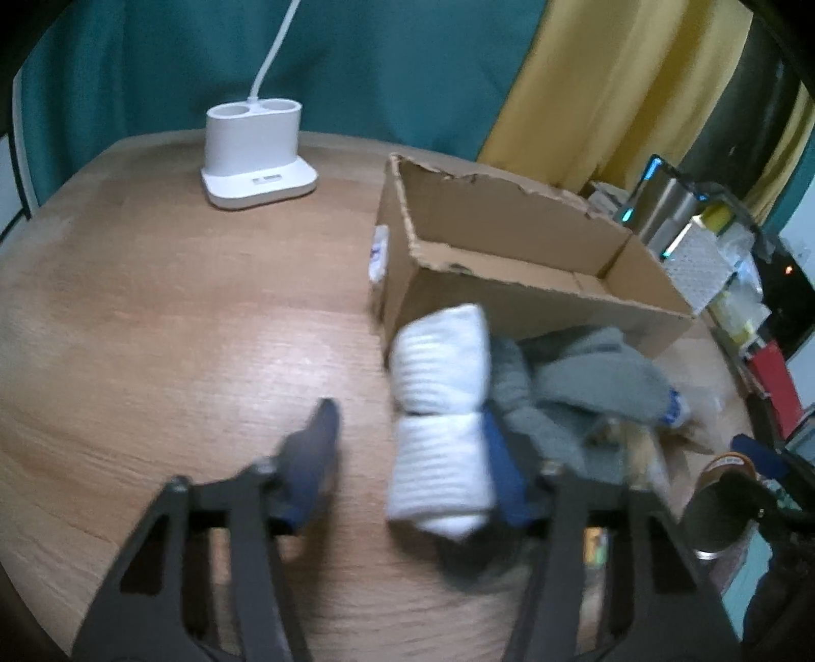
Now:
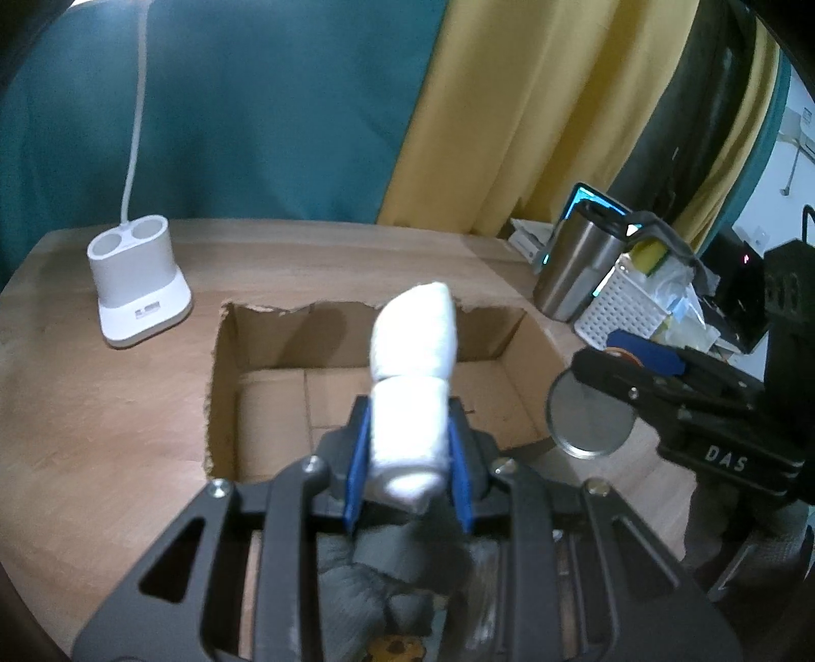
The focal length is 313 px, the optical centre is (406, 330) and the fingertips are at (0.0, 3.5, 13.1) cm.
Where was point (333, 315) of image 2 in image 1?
[489, 193]
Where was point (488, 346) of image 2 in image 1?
[598, 261]
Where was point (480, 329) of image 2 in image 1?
[597, 239]
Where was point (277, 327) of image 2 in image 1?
[438, 191]
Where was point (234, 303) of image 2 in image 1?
[402, 157]
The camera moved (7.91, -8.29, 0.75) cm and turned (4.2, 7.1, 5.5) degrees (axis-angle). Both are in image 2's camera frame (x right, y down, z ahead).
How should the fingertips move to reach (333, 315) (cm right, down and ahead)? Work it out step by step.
Same point in image 1: (489, 193)
Lens distortion: too large to triangulate
Depth ≈ 21.5 cm
Right of the camera = (x − centre x) × depth / focal length = (333 − 406) × 21.5 / 313 = -5.0 cm
Down from the camera = (y − centre y) × depth / focal length = (315 − 330) × 21.5 / 313 = -1.0 cm
From the fingertips = (right, down, depth) − fingertips = (-5.0, -1.0, 21.5) − (0.0, 3.5, 13.1) = (-5.0, -4.5, 8.4) cm
Would closing now pinch that exact spot? no
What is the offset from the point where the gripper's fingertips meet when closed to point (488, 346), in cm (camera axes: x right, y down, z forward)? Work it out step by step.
Same point in image 1: (598, 261)
Lens distortion: too large to triangulate
Depth ≈ 29.4 cm
Right of the camera ≈ 7.9 cm
Down from the camera ≈ 1.5 cm
From the fingertips = (right, down, depth) − fingertips = (7.9, 1.5, 29.4) − (0.0, 3.5, 13.1) = (7.9, -2.0, 16.3) cm
Would closing now pinch that exact spot? no
